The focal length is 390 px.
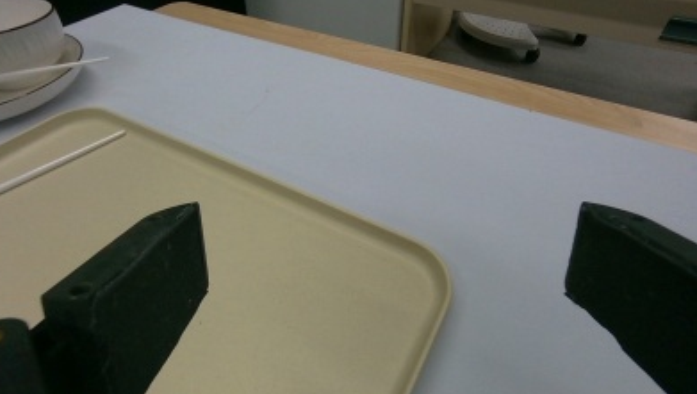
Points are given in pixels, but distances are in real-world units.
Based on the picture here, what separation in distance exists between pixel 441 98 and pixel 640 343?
13.04 inches

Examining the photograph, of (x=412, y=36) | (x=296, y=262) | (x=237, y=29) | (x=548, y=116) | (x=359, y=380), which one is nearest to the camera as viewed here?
(x=359, y=380)

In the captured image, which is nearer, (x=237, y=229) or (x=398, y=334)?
(x=398, y=334)

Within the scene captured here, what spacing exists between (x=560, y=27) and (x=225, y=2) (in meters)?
1.111

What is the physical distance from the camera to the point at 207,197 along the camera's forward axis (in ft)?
0.939

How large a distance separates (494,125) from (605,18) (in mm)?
1034

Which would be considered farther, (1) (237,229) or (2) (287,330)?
(1) (237,229)

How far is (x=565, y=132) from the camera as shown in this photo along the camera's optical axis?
0.345 meters

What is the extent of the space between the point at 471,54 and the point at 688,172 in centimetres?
148.4

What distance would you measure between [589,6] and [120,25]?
117.6cm

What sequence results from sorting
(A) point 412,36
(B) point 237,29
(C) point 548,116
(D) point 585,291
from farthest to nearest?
(A) point 412,36
(B) point 237,29
(C) point 548,116
(D) point 585,291

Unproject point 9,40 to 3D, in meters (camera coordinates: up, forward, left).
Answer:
(0.139, 0.341, 0.300)

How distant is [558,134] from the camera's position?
1.126ft

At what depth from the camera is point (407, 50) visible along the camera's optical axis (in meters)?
1.433

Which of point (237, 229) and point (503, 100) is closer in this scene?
point (237, 229)

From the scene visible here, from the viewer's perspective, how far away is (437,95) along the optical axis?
1.278 ft

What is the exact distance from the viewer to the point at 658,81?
4.851 ft

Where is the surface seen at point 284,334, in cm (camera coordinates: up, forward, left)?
(-7.5, 21.2, 3.5)

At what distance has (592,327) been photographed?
21.6cm

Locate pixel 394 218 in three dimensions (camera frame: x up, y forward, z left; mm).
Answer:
(-15, 273, -33)

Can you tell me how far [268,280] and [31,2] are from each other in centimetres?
40.9

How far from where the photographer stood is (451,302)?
22.7 cm

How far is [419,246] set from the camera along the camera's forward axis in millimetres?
240
